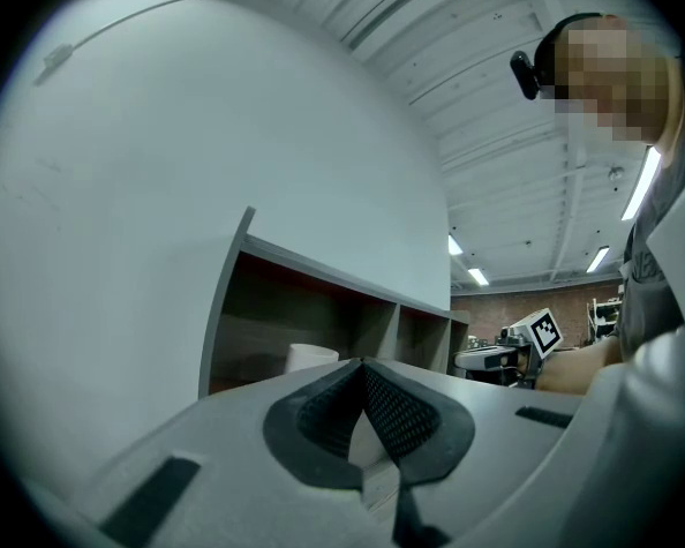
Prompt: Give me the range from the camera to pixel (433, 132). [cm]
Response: 119.6

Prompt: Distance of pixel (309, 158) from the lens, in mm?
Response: 421

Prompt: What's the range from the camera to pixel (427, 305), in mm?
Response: 643

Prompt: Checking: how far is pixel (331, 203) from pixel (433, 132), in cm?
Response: 157.3

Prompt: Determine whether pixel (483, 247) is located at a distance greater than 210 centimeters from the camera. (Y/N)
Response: Y.

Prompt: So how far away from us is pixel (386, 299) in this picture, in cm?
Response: 33.8

